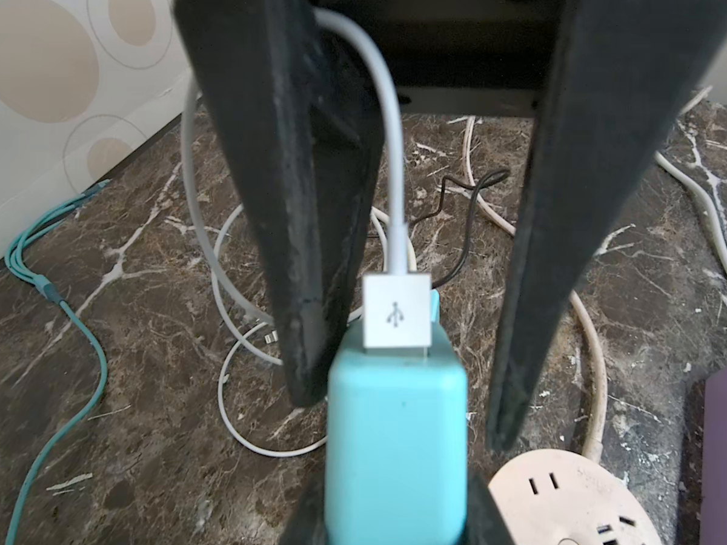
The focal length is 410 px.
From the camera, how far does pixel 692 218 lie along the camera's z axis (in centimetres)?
37.8

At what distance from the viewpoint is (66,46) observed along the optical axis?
1.379 feet

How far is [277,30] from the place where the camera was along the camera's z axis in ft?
0.209

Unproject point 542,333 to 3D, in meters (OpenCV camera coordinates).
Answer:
(0.030, 0.009, 0.066)

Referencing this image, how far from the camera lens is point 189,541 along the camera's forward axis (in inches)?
9.90

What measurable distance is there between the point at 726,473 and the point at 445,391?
272mm

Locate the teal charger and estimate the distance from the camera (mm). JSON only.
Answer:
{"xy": [396, 444], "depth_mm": 71}

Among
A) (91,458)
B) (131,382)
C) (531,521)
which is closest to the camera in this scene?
(531,521)

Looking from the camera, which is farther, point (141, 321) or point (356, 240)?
point (141, 321)

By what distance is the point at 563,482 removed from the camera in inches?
8.99

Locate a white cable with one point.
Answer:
[394, 149]

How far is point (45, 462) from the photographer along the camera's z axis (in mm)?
284

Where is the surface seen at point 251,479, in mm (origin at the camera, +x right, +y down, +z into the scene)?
(-70, 123, 268)

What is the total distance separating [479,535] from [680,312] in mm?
347

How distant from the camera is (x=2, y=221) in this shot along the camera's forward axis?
41.5cm

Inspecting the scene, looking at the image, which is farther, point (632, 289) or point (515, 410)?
point (632, 289)

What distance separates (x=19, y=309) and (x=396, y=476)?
15.96 inches

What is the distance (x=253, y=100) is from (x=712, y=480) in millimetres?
324

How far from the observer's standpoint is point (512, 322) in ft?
0.220
